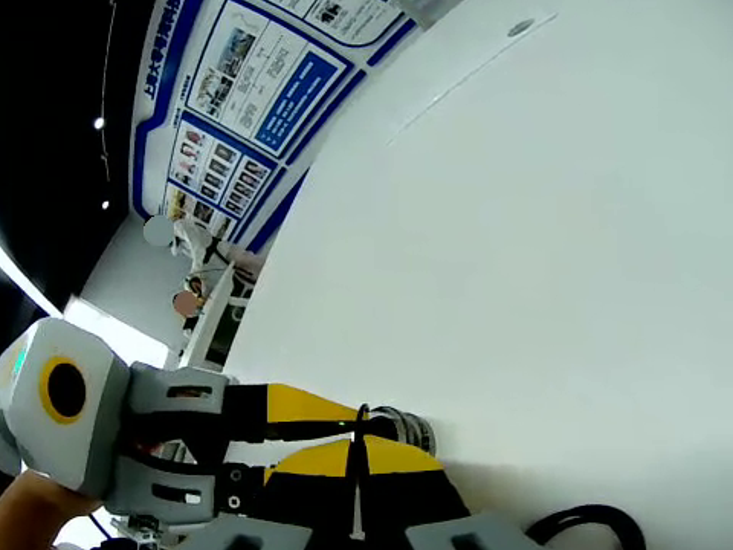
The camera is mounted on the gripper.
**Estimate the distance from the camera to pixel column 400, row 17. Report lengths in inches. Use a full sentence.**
In camera coordinates, pixel column 400, row 17 has a depth of 59.2 inches.

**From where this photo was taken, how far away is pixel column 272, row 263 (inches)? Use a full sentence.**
By my estimate, pixel column 272, row 263 is 26.4 inches from the camera.

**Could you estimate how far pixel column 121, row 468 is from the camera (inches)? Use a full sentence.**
Pixel column 121, row 468 has a depth from the camera of 3.9 inches.

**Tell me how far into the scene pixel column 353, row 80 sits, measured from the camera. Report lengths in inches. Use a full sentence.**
By my estimate, pixel column 353, row 80 is 76.8 inches from the camera.

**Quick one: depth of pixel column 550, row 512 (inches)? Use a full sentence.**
Pixel column 550, row 512 appears at a camera distance of 2.8 inches.

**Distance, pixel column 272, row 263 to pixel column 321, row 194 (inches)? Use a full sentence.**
The distance separating pixel column 272, row 263 and pixel column 321, row 194 is roughly 7.4 inches.

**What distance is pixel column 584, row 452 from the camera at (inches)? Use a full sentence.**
Pixel column 584, row 452 has a depth from the camera of 2.9 inches.

